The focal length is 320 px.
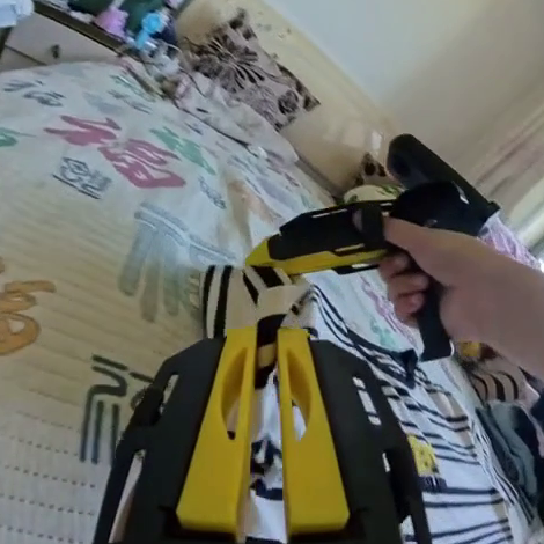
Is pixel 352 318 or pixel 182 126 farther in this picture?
pixel 182 126

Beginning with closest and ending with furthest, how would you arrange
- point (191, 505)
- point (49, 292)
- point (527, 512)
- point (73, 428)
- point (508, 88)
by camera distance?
point (191, 505)
point (73, 428)
point (49, 292)
point (527, 512)
point (508, 88)

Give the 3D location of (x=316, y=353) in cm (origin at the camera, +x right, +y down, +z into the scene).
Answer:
(1.5, 2.6, 10.4)

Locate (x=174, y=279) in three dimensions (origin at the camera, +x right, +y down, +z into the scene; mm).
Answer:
(-83, 5, 269)

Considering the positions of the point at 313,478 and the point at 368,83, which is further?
the point at 368,83

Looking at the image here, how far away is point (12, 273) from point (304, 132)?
1.724m

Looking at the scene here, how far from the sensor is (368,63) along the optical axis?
1643 mm

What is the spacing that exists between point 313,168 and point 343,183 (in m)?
0.215

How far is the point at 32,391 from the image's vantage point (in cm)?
12.3

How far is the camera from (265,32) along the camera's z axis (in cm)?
143.6

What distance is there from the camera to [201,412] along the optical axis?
80 millimetres

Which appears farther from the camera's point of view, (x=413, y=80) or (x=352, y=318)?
(x=413, y=80)

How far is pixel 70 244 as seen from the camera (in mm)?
212

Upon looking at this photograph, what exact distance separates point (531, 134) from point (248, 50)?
1.661m

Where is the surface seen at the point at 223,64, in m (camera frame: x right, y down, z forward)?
(-0.196, -0.884, 1.234)

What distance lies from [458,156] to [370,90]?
751 mm

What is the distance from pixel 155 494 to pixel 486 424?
100.9 centimetres

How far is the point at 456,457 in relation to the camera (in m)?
0.411

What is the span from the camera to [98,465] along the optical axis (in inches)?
4.68

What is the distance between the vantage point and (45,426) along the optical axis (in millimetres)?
116

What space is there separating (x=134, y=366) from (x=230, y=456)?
5.13 inches

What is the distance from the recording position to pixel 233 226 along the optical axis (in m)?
0.450

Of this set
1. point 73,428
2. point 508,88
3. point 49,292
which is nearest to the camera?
point 73,428
